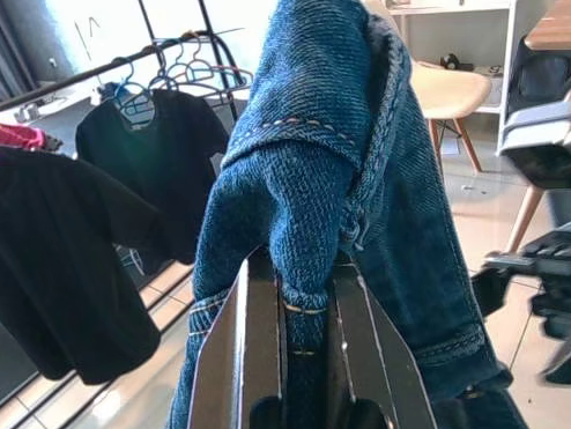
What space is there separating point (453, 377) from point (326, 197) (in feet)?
0.296

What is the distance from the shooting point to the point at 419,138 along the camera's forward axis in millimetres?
129

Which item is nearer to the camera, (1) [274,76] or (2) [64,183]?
(1) [274,76]

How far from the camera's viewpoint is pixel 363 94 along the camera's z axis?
0.338 ft

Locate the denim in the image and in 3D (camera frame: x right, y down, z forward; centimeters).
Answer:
[328, 172], at (0.8, -0.8, 8.8)

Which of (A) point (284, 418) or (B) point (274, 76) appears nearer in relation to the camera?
(A) point (284, 418)

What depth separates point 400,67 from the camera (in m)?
0.111

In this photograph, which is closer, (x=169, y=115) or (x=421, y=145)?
(x=421, y=145)

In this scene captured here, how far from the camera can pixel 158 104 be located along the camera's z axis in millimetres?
1015

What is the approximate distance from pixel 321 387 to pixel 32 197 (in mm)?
886

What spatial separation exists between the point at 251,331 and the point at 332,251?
2.1 centimetres

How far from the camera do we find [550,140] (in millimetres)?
249

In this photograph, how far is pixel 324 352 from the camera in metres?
0.079

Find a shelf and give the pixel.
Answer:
[455, 9]

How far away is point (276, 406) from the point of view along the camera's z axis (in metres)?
0.068

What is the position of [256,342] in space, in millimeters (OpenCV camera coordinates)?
(-5, 19, 72)

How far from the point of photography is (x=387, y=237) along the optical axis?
13.6 cm

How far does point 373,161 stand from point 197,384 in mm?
53

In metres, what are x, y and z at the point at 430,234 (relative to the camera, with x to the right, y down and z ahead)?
(0.041, 0.005, 0.136)
